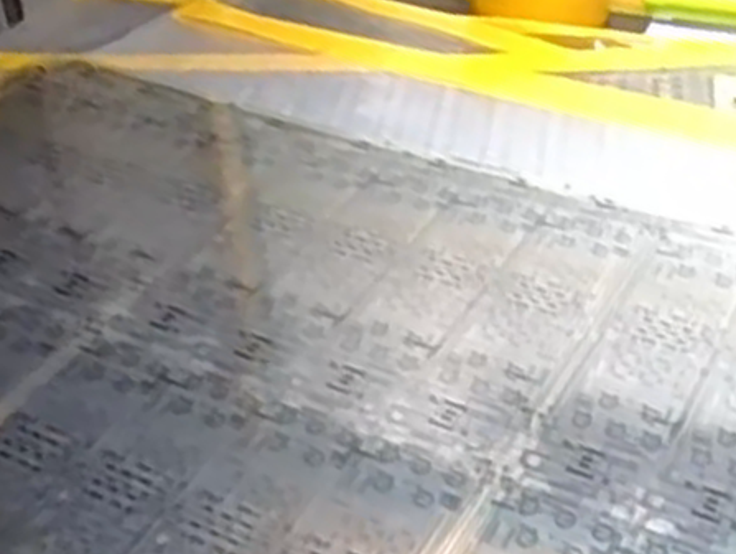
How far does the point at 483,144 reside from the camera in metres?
0.607

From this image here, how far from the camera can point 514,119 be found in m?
0.623

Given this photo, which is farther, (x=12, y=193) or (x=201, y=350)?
(x=12, y=193)

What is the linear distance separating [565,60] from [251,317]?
276mm

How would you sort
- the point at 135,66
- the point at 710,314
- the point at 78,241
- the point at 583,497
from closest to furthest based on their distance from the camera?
the point at 583,497
the point at 710,314
the point at 78,241
the point at 135,66

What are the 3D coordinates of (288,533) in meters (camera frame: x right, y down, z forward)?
(-0.026, 0.085, 0.408)

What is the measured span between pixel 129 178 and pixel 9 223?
6.5 cm

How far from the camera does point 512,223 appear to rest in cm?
54.4

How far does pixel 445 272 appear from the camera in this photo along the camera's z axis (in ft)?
1.700

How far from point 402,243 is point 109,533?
0.623ft

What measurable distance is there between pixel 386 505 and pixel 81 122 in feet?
1.070

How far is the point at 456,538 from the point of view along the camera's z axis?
39.9 cm

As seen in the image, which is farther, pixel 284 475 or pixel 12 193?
pixel 12 193

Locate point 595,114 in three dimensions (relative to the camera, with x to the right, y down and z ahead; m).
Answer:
(0.119, -0.085, 0.619)

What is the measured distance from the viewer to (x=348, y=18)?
75.0cm

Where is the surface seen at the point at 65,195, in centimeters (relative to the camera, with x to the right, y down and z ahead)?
(-14.8, -4.0, 59.0)

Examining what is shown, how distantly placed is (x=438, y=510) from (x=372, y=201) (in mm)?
197

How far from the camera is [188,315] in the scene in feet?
1.673

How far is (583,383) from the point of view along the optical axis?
45.4cm

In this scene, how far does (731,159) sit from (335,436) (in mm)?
259

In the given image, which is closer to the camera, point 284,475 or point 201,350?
point 284,475

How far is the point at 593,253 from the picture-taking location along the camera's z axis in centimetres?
52.1

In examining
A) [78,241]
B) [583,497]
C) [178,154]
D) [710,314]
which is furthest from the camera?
[178,154]
